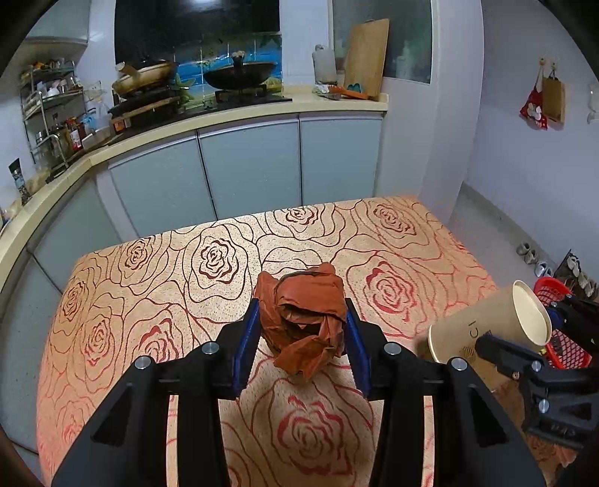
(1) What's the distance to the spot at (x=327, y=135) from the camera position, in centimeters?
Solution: approx. 80.8 cm
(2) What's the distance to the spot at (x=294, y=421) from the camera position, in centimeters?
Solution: approx. 14.5 cm
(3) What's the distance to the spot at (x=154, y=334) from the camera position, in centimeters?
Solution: approx. 19.8 cm
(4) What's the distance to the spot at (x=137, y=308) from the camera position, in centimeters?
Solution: approx. 22.0 cm
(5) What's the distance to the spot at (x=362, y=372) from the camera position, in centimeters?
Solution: approx. 7.1 cm
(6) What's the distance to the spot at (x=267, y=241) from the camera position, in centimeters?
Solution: approx. 30.3 cm
